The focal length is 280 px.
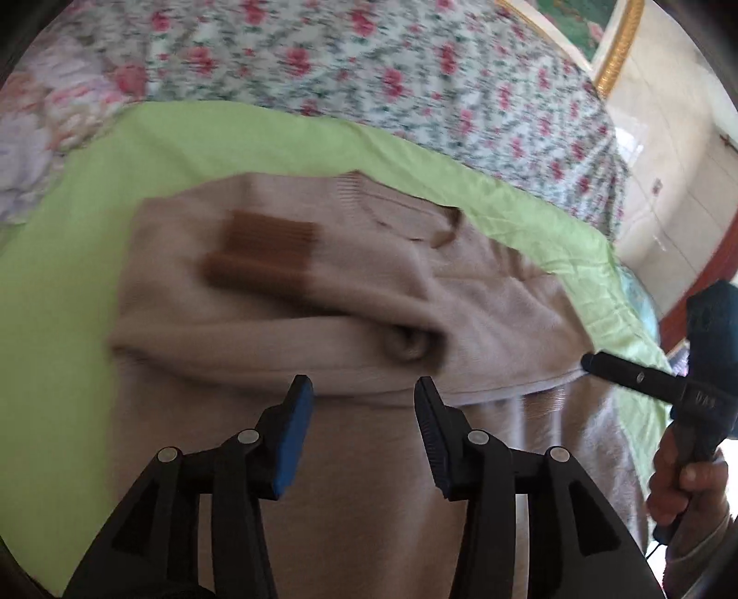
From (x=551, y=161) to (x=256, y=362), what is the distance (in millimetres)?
688

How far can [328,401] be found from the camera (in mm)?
160

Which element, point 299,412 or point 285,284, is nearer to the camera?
point 299,412

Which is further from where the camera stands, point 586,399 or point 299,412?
point 586,399

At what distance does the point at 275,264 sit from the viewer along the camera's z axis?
6.84 inches

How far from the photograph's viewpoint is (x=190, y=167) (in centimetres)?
23.0

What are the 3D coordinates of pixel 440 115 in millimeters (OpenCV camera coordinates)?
(123, -314, 371)

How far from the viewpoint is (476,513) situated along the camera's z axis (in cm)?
4.9

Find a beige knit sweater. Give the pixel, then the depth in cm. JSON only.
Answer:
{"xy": [258, 300], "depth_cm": 17.2}

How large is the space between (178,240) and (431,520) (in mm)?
250

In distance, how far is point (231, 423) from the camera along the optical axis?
0.433 ft

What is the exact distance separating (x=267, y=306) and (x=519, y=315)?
10.15 inches

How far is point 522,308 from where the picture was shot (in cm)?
29.1

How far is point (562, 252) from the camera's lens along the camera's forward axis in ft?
1.533

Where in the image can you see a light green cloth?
(60, 257)

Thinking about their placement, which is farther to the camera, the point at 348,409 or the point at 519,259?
the point at 519,259

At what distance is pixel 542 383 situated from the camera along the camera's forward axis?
23.0 cm

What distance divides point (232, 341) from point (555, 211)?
2.278 feet

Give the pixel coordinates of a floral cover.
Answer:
[369,60]

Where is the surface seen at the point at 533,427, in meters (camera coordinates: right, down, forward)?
(0.148, 0.103, 0.203)
